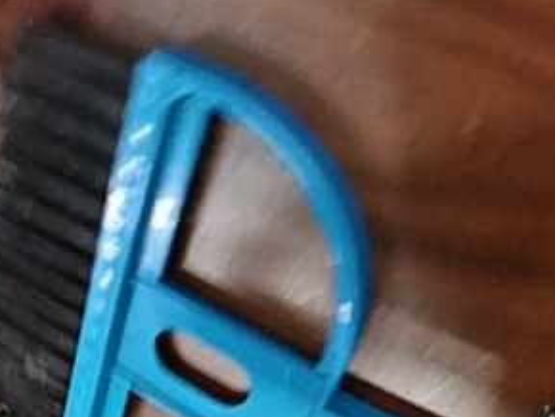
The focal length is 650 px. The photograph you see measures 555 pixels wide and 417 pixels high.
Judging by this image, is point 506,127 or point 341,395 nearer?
point 506,127

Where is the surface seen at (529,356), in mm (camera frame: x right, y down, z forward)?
(40, 24, 97)

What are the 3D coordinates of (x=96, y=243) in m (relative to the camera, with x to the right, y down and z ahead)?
(-0.034, 0.007, 0.119)

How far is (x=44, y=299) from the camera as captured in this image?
130mm

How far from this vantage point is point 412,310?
0.10m

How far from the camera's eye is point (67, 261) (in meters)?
0.12

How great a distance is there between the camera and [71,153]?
0.12 metres

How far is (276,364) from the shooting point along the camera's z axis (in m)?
0.11

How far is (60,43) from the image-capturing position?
11.2 centimetres

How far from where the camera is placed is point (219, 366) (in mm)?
122

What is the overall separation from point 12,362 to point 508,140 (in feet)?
0.39

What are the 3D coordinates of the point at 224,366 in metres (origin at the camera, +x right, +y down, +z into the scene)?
(-0.010, 0.030, 0.121)

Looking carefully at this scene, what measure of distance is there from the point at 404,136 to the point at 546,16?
2.7 cm

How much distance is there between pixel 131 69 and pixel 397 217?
51 mm

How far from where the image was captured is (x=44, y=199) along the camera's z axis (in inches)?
4.83

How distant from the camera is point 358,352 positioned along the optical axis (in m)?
0.11

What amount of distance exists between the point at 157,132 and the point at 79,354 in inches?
2.07

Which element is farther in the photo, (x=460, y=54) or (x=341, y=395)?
(x=341, y=395)

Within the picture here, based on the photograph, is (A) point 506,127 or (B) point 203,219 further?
(B) point 203,219
